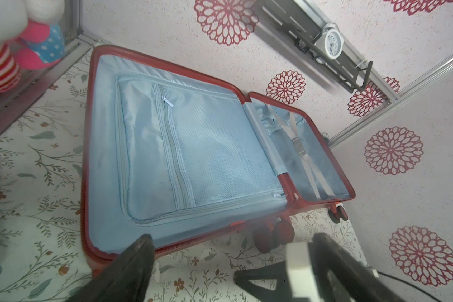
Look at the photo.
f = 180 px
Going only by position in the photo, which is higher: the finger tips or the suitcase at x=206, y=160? The suitcase at x=206, y=160.
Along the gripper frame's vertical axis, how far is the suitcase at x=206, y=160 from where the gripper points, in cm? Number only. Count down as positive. 10.9
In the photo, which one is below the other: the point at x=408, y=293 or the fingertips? The point at x=408, y=293.
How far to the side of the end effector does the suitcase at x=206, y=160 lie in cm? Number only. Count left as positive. 6.7
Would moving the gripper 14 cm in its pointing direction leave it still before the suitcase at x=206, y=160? Yes.
